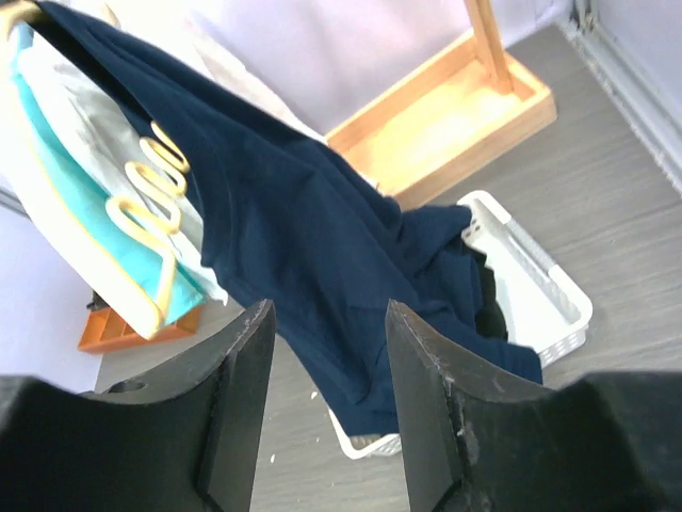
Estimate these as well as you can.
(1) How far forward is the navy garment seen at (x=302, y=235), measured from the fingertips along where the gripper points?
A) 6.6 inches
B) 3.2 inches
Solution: A)
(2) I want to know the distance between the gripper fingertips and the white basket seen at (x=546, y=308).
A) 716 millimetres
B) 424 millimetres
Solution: B)
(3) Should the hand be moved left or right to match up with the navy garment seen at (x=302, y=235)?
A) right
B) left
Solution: B)
